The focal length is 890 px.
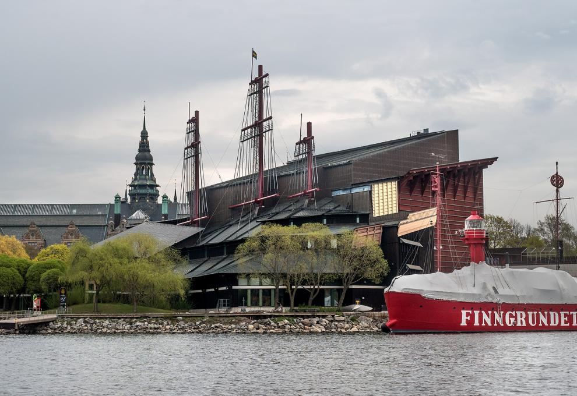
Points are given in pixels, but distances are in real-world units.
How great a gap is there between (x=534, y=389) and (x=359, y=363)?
13.7 m

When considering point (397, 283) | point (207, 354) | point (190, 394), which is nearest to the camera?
point (190, 394)

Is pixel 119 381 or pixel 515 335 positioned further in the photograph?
pixel 515 335

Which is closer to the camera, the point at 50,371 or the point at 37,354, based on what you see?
the point at 50,371

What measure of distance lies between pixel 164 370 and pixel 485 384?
1813 centimetres

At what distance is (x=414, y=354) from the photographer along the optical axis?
5812cm

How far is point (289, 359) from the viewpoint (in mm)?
56188

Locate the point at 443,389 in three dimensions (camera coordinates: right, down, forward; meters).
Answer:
(7.33, 9.03, 42.00)

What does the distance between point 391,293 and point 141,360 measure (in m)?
27.8

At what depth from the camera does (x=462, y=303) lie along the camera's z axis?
79.6 metres

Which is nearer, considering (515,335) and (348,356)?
(348,356)

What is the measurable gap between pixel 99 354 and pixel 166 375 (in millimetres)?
13051

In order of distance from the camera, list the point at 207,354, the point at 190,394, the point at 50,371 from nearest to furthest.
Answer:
the point at 190,394 < the point at 50,371 < the point at 207,354

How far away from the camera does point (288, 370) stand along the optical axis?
50.1m

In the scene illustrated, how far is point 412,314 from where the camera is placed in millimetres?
77500

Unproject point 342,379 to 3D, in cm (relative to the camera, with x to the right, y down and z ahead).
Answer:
(279, 943, 4609)

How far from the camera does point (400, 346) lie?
210ft

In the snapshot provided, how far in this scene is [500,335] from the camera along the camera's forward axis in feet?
258

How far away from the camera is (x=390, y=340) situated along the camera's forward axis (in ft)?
230

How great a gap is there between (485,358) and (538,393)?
48.4ft

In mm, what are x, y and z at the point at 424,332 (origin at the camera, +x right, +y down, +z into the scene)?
(11955, 11903, 78562)

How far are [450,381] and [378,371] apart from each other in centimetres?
544

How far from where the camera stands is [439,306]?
256ft
